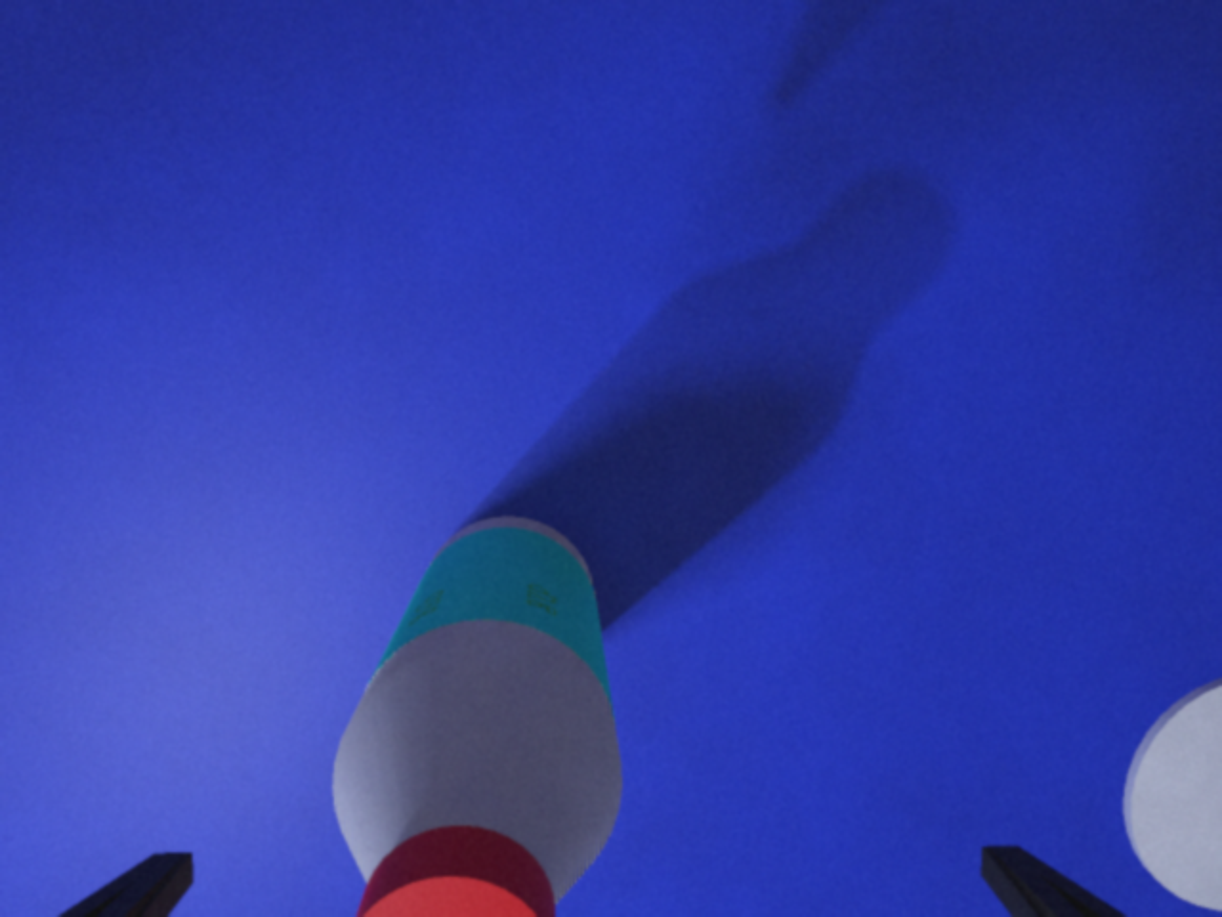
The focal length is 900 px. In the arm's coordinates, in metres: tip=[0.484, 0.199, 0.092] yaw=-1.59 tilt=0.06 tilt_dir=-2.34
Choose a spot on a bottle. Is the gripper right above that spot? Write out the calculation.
Bottle: pixel (484, 736)
Going straight down, the gripper lands at: (567, 532)
Gap right in the picture ≈ -0.017 m
Gap up in the picture ≈ -0.003 m
Picture right, in the arm's axes = (cos(yaw), sin(yaw)) = (cos(-1.59), sin(-1.59)) = (-0.019, -1.000)
Picture up, in the arm's axes = (-sin(yaw), cos(yaw)) = (1.000, -0.019)
Move = gap right · picture right + gap up · picture up = -0.017 · (-0.019, -1.000) + (-0.003) · (1.000, -0.019) = (-0.003, 0.017) m
New position = tip + move = (0.484, 0.199) + (-0.003, 0.017) = (0.481, 0.216) m
Length of the move = √((-0.003)² + 0.017²) = 0.017 m
Lined up (within 0.02 m)? 0.017 < 0.02, so yes
